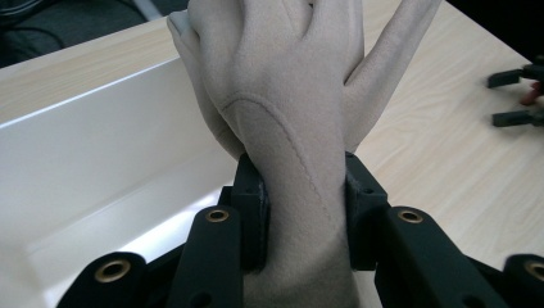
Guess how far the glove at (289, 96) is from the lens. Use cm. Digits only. 8.7
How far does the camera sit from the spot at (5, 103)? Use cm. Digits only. 33.6
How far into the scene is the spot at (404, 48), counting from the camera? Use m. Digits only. 0.112
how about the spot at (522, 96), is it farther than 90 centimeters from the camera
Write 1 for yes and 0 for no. 0
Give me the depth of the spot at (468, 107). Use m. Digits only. 0.429
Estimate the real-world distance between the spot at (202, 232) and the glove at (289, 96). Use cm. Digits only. 4.7
